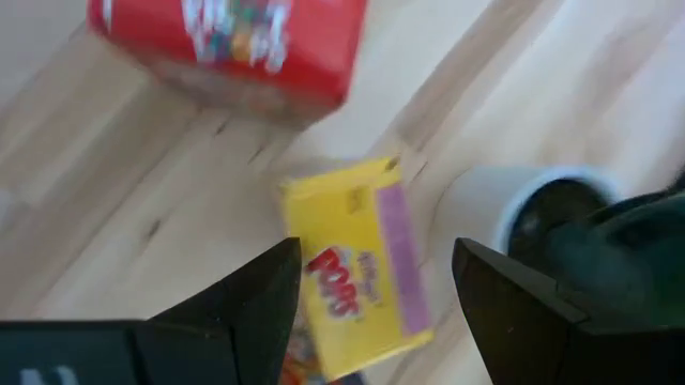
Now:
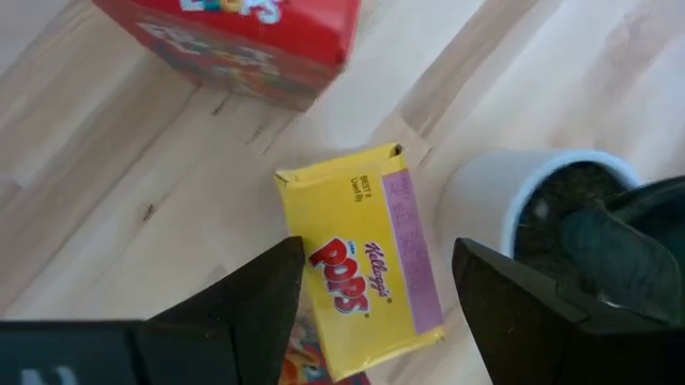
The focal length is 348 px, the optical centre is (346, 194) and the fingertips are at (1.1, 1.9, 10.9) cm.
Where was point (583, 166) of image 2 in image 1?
[569, 181]
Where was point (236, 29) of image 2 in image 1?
[245, 73]
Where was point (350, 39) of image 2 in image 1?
[349, 78]
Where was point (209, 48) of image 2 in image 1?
[218, 83]
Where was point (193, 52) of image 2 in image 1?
[201, 86]
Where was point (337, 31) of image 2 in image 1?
[338, 73]
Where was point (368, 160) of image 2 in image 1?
[363, 175]
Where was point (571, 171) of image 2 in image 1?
[557, 186]
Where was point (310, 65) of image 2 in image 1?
[312, 100]
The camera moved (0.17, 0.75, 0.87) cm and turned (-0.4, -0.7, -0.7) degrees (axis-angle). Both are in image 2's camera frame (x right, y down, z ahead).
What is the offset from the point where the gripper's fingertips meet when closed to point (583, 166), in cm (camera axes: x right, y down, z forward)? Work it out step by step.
In image 1: (569, 181)
Lens distortion: small, but the shift is too small to rely on once the turn is undone
Depth ~ 17.8 cm
Right of the camera ~ 12.3 cm
Down from the camera ~ -1.4 cm
From the fingertips = (right, down, depth) - fingertips = (12.3, -1.4, 17.8) - (1.1, 1.9, 10.9) = (11.2, -3.3, 6.9) cm
Between the fingers? no
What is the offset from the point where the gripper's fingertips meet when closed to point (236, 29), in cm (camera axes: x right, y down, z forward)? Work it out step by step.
In image 1: (245, 73)
Lens distortion: small
Corrected for the turn = (245, 73) rotated by (0.4, 0.7, 0.7) degrees = (251, 69)
Shift in y = 69 - 29 = 40 px
Pixels from centre = 69 - 194 = -125 px
Depth = (focal length * move down - pixels from centre * move ahead) / shift = (348 * 0.75 - (-125) * 0.87) / 40 = (261 - (-108.75)) / 40 = 369.75 / 40 = 9.2 cm
Right of the camera = (x - centre x) * depth / focal length = (236 - 346) * 9.2 / 348 = -2.9 cm
Down from the camera = (y - centre y) * depth / focal length = (29 - 194) * 9.2 / 348 = -4.4 cm
From the fingertips = (right, down, depth) - fingertips = (-2.9, -4.4, 9.2) - (1.1, 1.9, 10.9) = (-4.0, -6.3, -1.7) cm
Between the fingers? no
